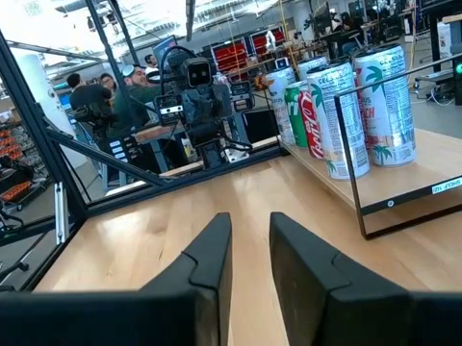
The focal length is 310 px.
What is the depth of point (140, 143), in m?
2.389
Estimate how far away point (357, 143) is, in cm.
41.2
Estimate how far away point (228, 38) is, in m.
3.944
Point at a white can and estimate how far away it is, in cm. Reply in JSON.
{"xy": [281, 78], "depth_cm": 60.7}
